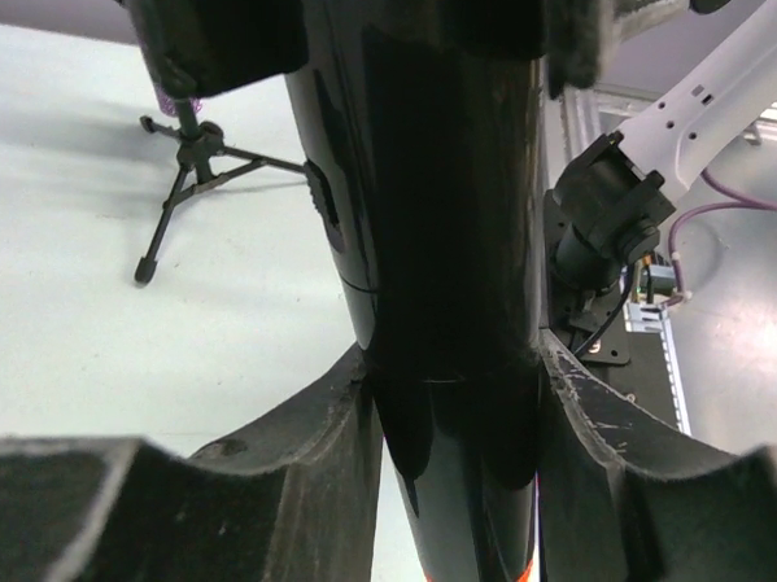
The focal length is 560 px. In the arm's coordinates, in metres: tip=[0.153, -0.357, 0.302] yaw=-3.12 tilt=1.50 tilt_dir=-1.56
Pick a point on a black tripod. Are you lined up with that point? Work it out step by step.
Black tripod: pixel (200, 138)
Spot straight below the gripper: (405, 549)
Offset right in the image: about -0.200 m
Offset up in the image: about 0.302 m
Image right, in the arm's axes = (cos(yaw), sin(yaw)) = (cos(-3.12), sin(-3.12)) = (-1.000, -0.022)
Image up, in the arm's axes = (-sin(yaw), cos(yaw)) = (0.022, -1.000)
Move = offset right * image right + offset up * image up = -0.200 * (-1.000, -0.022) + 0.302 * (0.022, -1.000) = (0.207, -0.298) m
New position = tip + move = (0.153, -0.357) + (0.207, -0.298) = (0.360, -0.655) m
Length of the move = sqrt(0.207^2 + (-0.298)^2) = 0.363 m
Lined up (within 0.02 m)? 0.363 >= 0.02, so no
